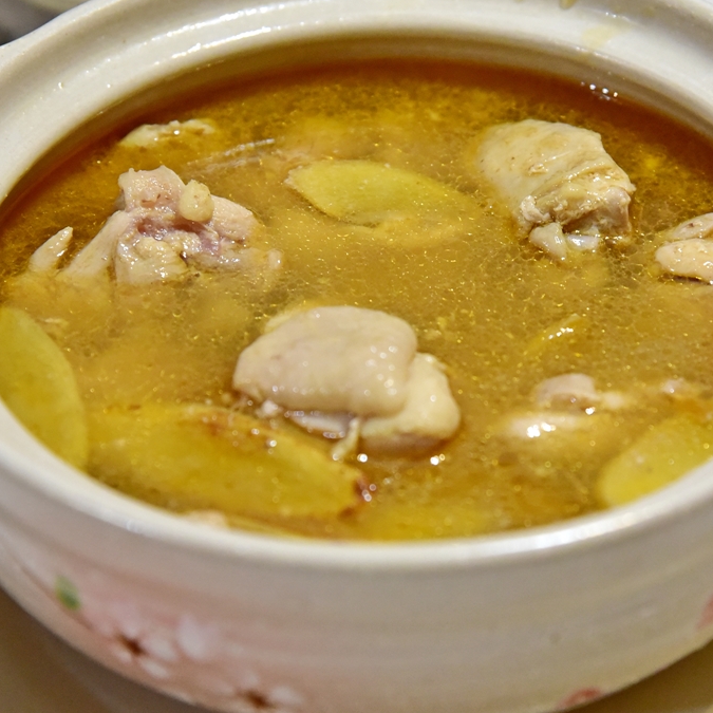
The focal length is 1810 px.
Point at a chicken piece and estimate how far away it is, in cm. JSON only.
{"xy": [164, 235], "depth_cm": 44.1}
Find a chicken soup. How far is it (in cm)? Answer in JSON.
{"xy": [390, 303], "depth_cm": 43.4}
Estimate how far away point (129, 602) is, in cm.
35.2
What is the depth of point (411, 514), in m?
0.381
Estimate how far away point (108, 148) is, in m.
0.469
